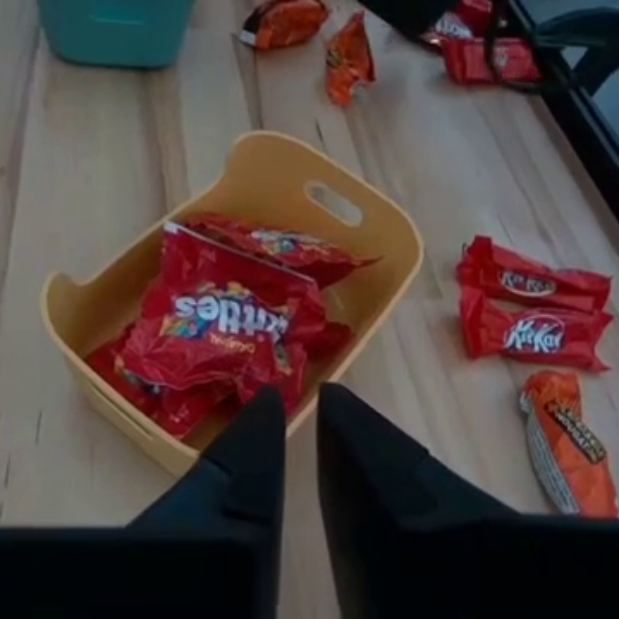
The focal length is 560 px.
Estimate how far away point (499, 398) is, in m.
0.282
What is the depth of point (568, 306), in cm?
31.3
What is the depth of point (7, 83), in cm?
34.2
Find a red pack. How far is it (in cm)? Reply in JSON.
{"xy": [520, 281], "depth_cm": 31.3}
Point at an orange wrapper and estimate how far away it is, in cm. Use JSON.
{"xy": [568, 454], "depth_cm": 25.1}
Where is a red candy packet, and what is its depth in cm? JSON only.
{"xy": [301, 251], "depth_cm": 23.0}
